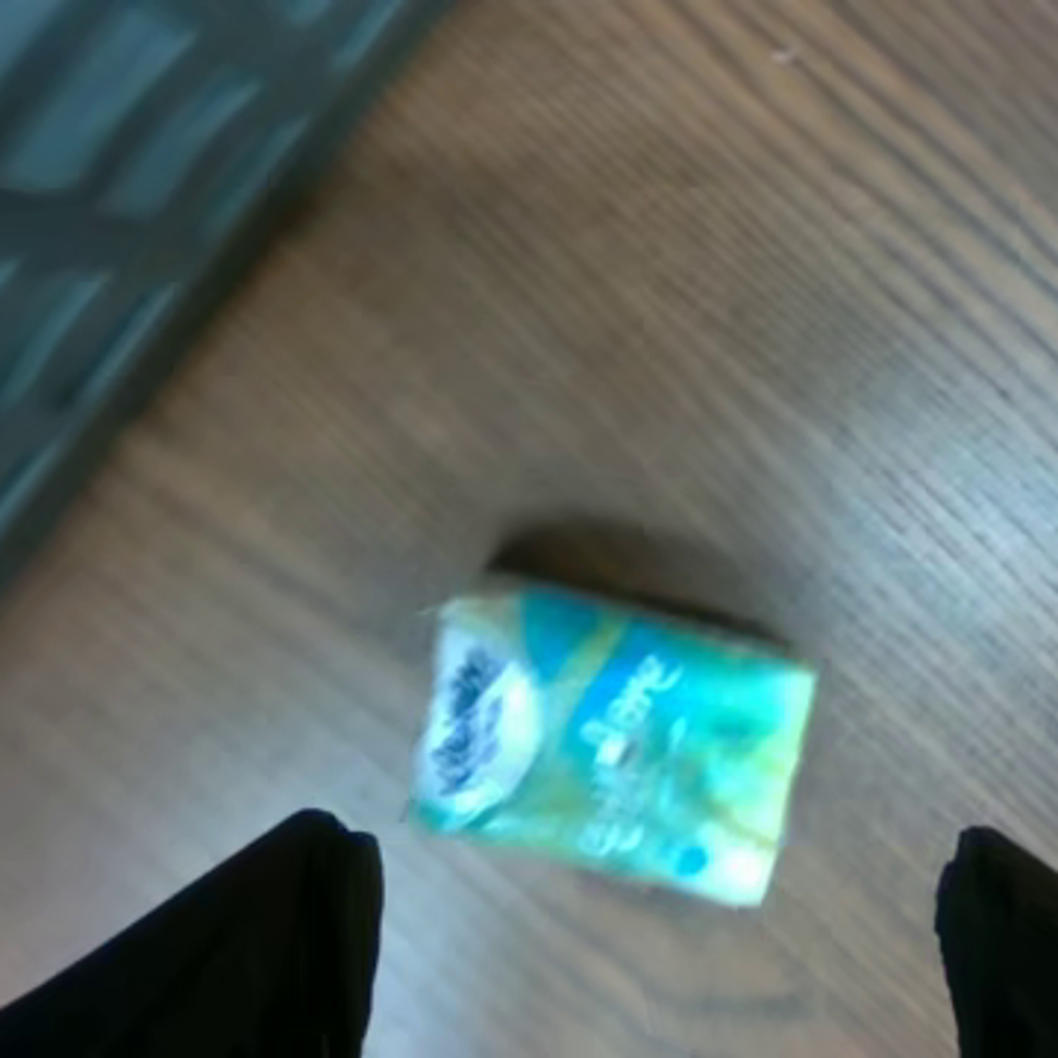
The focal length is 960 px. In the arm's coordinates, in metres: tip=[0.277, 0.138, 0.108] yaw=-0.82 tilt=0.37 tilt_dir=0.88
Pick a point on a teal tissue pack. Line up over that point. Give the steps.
Teal tissue pack: pixel (615, 736)
Where the gripper would land: (666, 666)
Error right in the picture ≈ -0.009 m
Error up in the picture ≈ -0.014 m
Picture right, in the arm's axes = (cos(yaw), sin(yaw)) = (cos(-0.82), sin(-0.82)) = (0.682, -0.731)
Picture up, in the arm's axes = (-sin(yaw), cos(yaw)) = (0.731, 0.682)
Move = error right · picture right + error up · picture up = -0.009 · (0.682, -0.731) + (-0.014) · (0.731, 0.682) = (-0.016, -0.003) m
Target = tip + move = (0.277, 0.138) + (-0.016, -0.003) = (0.261, 0.135) m
Distance to move = √((-0.016)² + (-0.003)²) = 0.016 m
Lined up before the move (within 0.02 m)? 0.016 < 0.02, so yes
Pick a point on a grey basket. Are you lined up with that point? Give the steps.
Grey basket: pixel (7, 171)
Where the gripper would land: (666, 666)
Error right in the picture ≈ -0.076 m
Error up in the picture ≈ 0.074 m
Picture right, in the arm's axes = (cos(yaw), sin(yaw)) = (cos(-0.82), sin(-0.82)) = (0.682, -0.731)
Picture up, in the arm's axes = (-sin(yaw), cos(yaw)) = (0.731, 0.682)
Move = error right · picture right + error up · picture up = -0.076 · (0.682, -0.731) + 0.074 · (0.731, 0.682) = (0.002, 0.106) m
Target = tip + move = (0.277, 0.138) + (0.002, 0.106) = (0.279, 0.244) m
Distance to move = √(0.002² + 0.106²) = 0.106 m
Lined up (within 0.02 m)? 0.106 ≥ 0.02, so no
